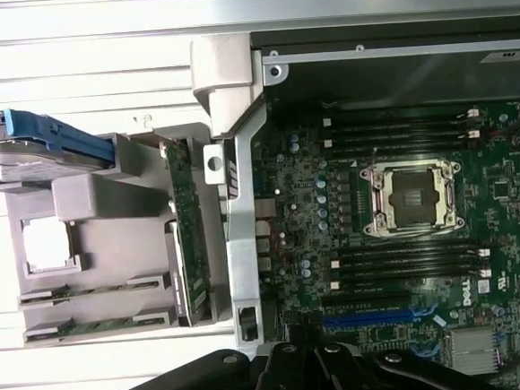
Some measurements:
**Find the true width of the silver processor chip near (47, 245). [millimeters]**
44mm

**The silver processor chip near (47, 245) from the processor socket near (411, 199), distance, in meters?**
0.37m

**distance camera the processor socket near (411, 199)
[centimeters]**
35cm

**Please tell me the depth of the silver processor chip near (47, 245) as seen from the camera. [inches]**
14in

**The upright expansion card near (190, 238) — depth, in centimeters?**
31cm

